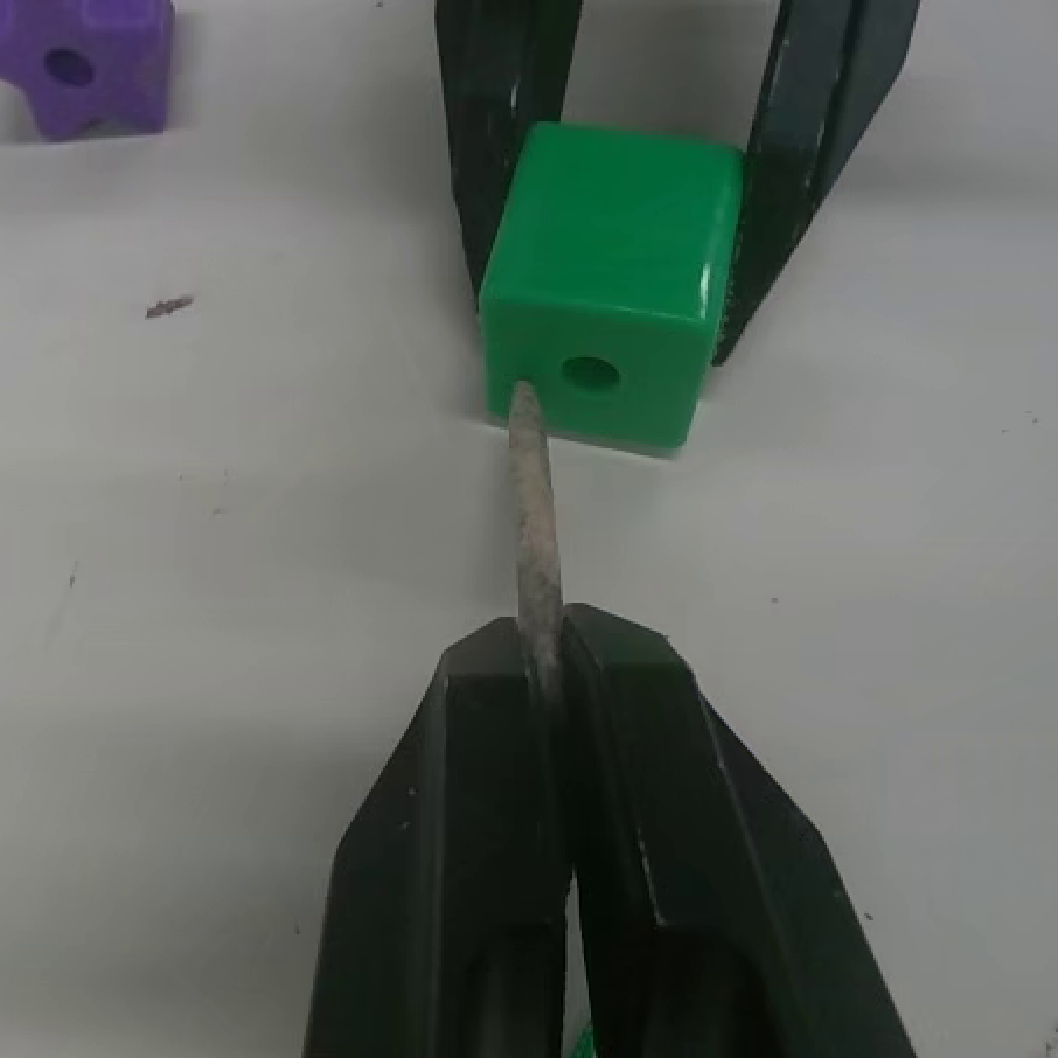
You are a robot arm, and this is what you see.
- how wide the green block located at 606,286 is?
Options: 28mm | 52mm
- 28mm
- Where along the depth axis is the purple plastic block located at 92,59, counting from the camera?
Options: 76mm | 148mm
- 148mm
- Compute the depth of the green block located at 606,286 in camera coordinates.
Options: 210mm | 108mm
- 108mm
- Estimate how far the purple plastic block located at 92,59 lies from the green block located at 606,286 in the physical scene.
Options: 37mm | 163mm | 61mm | 100mm
- 100mm
